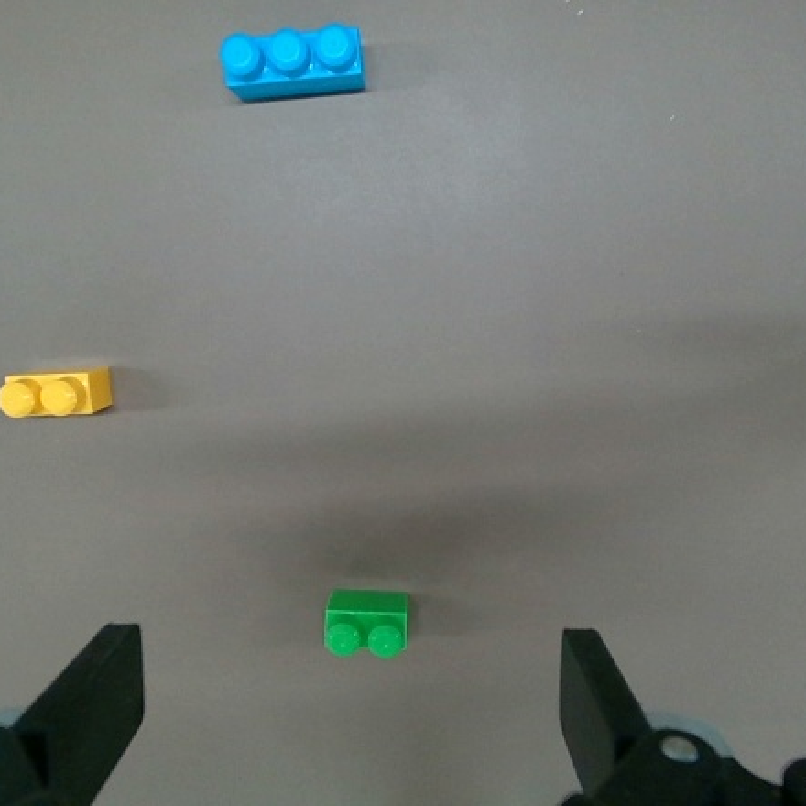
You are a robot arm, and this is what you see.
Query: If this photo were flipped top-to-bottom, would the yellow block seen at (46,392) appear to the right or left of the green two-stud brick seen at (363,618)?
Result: Left
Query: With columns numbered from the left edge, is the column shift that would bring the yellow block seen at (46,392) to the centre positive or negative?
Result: Positive
